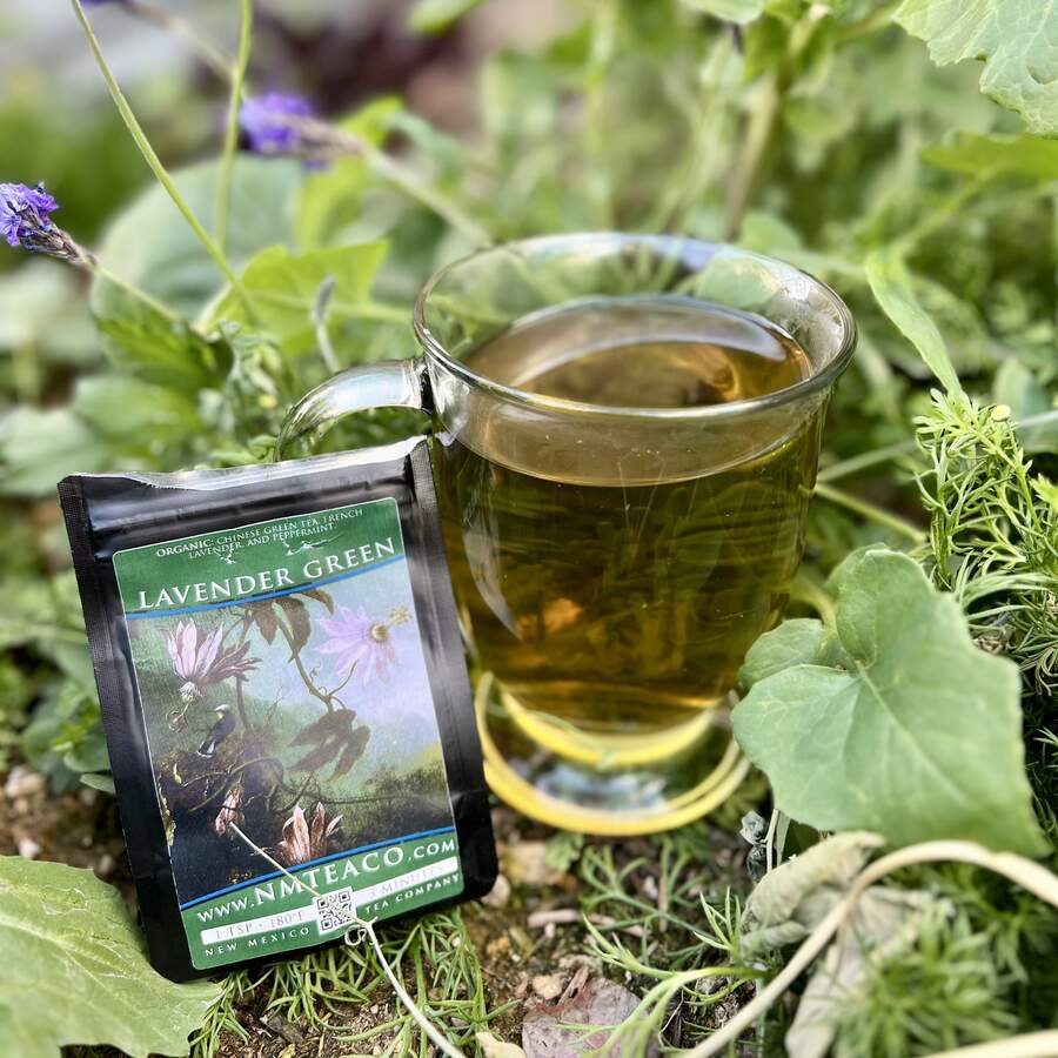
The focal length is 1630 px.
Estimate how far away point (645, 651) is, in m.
0.35
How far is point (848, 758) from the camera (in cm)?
29.5
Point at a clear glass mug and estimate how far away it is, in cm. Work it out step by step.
Position in the image: (607, 520)
Edge pixels: (597, 233), (621, 830)
Size in the image = sqrt((621 - 597)^2 + (830 - 233)^2) = 597 px
Real size ≈ 12.7 cm
Distance = focal length * real size / size in the image = 1630 * 12.7 / 597 = 34.7 cm
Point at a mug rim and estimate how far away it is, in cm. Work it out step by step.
Position in the image: (620, 410)
Edge pixels: (412, 319), (852, 350)
Size in the image = sqrt((852 - 412)^2 + (350 - 319)^2) = 441 px
Real size ≈ 8.6 cm
Distance = focal length * real size / size in the image = 1630 * 8.6 / 441 = 31.8 cm
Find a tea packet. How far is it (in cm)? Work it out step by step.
Position in the image: (280, 702)
Edge pixels: (242, 471), (322, 942)
Size in the image = sqrt((322 - 242)^2 + (942 - 471)^2) = 478 px
Real size ≈ 9.7 cm
Distance = focal length * real size / size in the image = 1630 * 9.7 / 478 = 33.1 cm
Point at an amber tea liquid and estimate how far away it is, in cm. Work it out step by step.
Position in the image: (622, 534)
Edge pixels: (576, 735), (682, 305)
Size in the image = sqrt((682 - 576)^2 + (735 - 305)^2) = 443 px
Real size ≈ 9.4 cm
Distance = focal length * real size / size in the image = 1630 * 9.4 / 443 = 34.6 cm
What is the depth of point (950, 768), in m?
0.28
